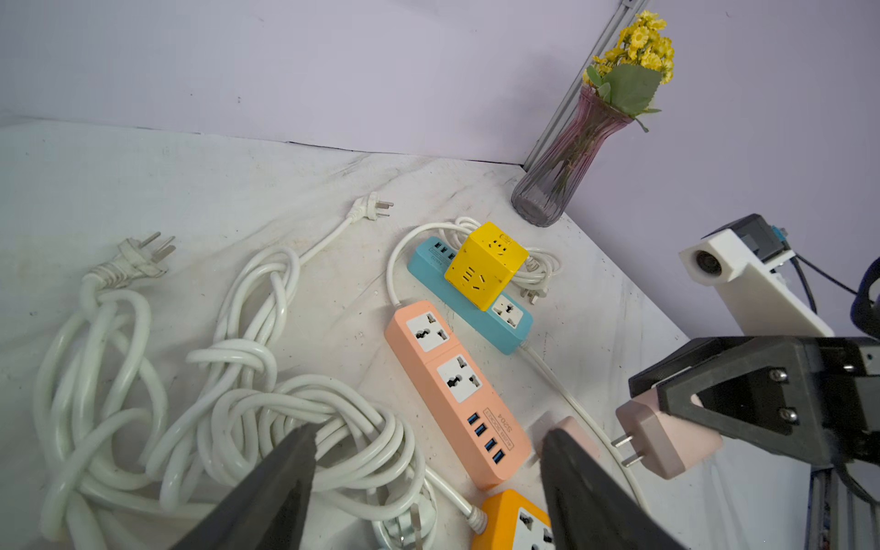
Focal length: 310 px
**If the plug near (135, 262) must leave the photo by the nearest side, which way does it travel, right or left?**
Left.

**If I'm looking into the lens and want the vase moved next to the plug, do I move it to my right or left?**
Right.

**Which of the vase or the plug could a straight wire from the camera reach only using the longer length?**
The vase.

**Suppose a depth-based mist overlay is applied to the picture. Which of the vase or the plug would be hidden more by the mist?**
The vase.

